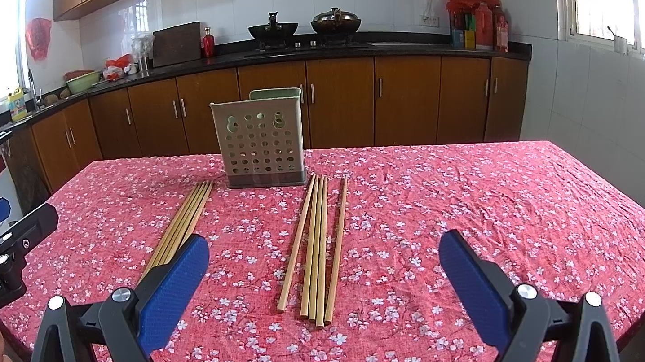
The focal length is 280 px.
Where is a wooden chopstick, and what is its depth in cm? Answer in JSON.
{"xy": [308, 196], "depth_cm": 40.1}
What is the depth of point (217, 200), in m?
0.41
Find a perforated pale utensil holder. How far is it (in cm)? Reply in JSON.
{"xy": [258, 132], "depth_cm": 40.1}
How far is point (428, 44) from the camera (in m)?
1.84
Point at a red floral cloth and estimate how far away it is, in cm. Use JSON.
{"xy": [401, 358], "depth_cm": 17.6}
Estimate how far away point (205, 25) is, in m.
1.80
